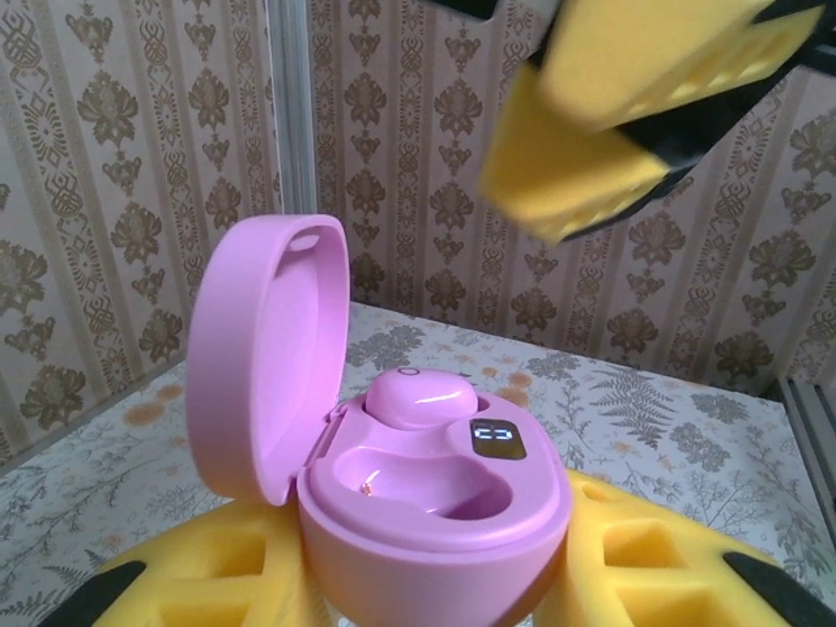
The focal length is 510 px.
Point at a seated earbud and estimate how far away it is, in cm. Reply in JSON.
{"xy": [410, 399], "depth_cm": 9.6}
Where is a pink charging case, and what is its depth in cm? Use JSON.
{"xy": [431, 483], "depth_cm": 8.3}
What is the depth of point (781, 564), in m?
0.415
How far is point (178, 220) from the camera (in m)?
0.637
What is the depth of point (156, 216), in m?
0.605
